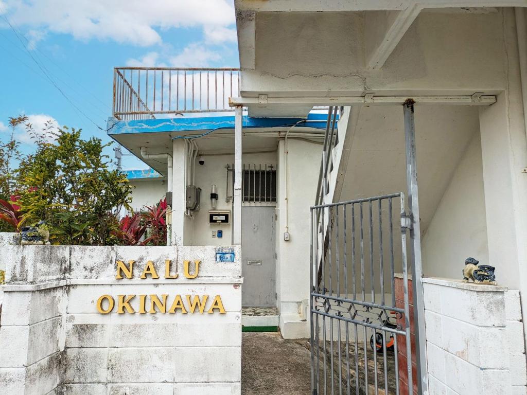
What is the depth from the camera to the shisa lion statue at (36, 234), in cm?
289.6
